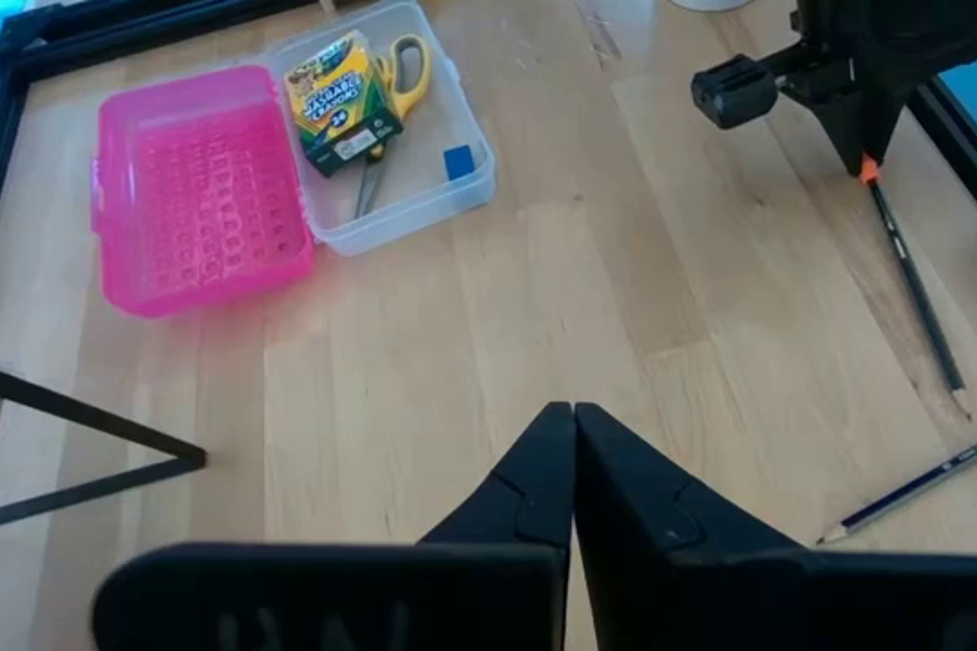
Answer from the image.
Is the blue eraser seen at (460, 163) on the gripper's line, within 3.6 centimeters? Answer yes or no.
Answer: No.
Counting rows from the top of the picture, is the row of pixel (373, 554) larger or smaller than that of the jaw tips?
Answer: Larger.
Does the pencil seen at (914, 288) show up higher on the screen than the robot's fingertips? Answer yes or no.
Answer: Yes.
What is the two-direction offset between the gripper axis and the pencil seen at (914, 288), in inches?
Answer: 8.8 inches to the right / 1.5 inches down.
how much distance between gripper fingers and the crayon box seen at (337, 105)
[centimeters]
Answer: ~40.4 centimeters.
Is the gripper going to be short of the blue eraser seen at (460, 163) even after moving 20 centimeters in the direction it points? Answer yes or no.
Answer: Yes.
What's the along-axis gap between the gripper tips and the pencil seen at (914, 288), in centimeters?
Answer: ~23.8 centimeters.
